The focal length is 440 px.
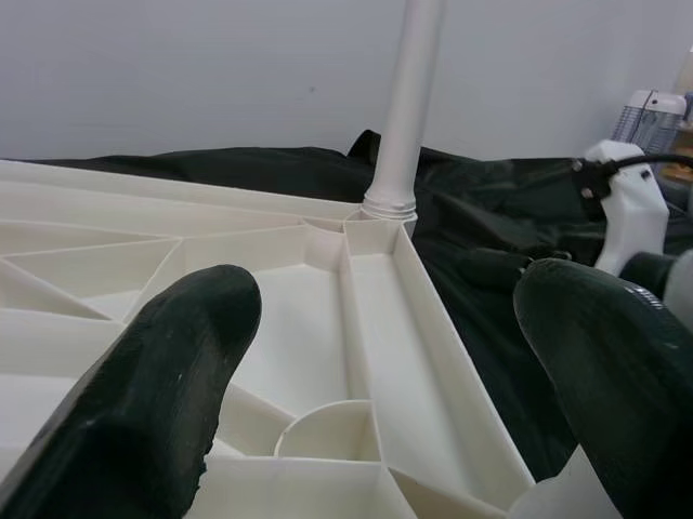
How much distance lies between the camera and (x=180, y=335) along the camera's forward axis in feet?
0.222

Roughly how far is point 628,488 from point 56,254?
24.4 cm

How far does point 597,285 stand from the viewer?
0.078 meters

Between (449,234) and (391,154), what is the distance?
0.142 meters

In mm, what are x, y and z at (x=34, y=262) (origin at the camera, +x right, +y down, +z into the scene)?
(-153, 3, 209)

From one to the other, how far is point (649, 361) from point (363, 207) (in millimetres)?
322

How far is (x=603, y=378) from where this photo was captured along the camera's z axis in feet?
0.233

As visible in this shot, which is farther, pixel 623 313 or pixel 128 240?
pixel 128 240

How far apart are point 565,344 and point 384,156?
30.2 centimetres

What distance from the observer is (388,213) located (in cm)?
36.9

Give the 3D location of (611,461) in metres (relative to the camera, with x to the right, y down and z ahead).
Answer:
(0.041, 0.033, 0.069)

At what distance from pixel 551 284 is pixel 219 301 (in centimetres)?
6.5

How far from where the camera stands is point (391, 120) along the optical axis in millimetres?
362

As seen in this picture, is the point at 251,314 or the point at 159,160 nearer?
the point at 251,314

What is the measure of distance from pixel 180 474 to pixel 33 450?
0.019 m

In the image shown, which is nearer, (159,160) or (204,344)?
(204,344)

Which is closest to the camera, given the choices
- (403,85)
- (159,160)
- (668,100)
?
(403,85)

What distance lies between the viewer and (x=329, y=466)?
0.424 feet

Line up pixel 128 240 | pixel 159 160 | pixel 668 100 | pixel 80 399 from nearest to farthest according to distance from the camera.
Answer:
pixel 80 399 → pixel 128 240 → pixel 159 160 → pixel 668 100

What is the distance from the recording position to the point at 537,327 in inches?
3.65

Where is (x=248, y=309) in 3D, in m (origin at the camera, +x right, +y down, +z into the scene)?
(-0.022, 0.011, 0.091)

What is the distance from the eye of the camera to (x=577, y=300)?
0.080 m

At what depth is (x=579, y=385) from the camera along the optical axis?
0.077 metres
